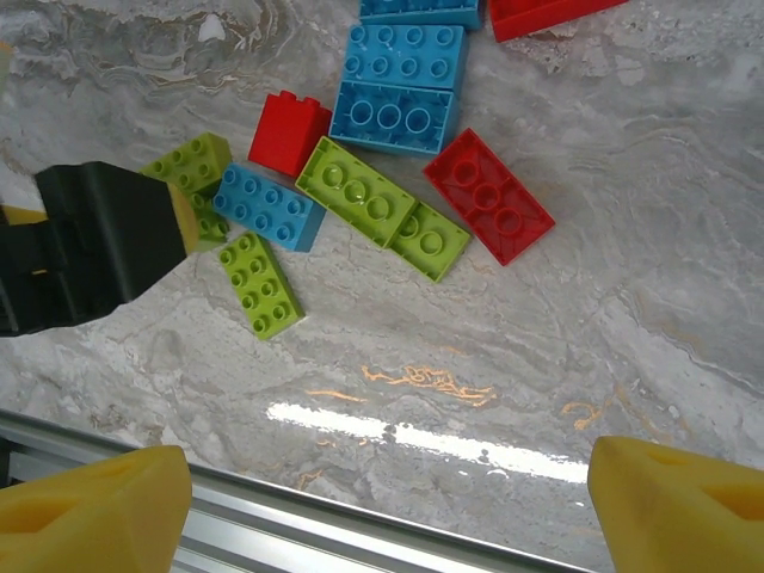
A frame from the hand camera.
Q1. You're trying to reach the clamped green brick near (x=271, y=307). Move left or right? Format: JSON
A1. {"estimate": "left"}

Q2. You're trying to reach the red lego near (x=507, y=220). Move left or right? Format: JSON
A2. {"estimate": "right"}

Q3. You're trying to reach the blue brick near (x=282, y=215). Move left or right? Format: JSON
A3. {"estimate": "left"}

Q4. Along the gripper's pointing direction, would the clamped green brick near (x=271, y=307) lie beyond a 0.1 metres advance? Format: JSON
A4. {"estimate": true}

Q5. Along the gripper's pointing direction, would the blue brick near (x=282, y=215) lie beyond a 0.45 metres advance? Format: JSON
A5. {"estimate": false}

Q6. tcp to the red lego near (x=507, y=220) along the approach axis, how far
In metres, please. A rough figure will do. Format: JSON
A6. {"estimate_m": 0.15}

